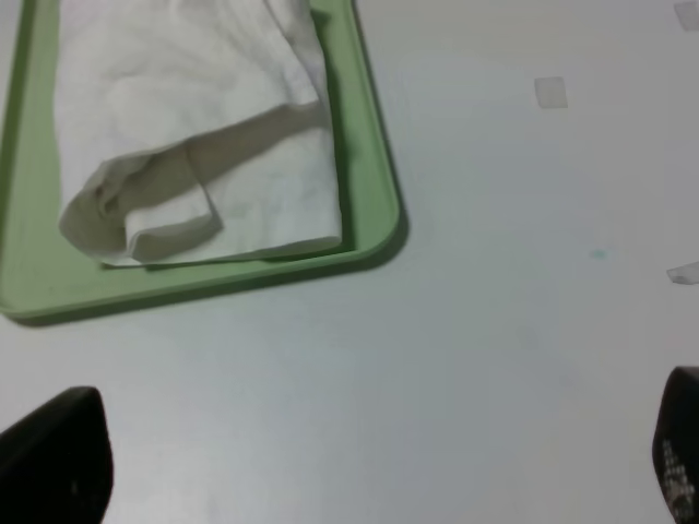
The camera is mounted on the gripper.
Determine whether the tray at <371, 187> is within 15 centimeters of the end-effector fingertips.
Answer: No.
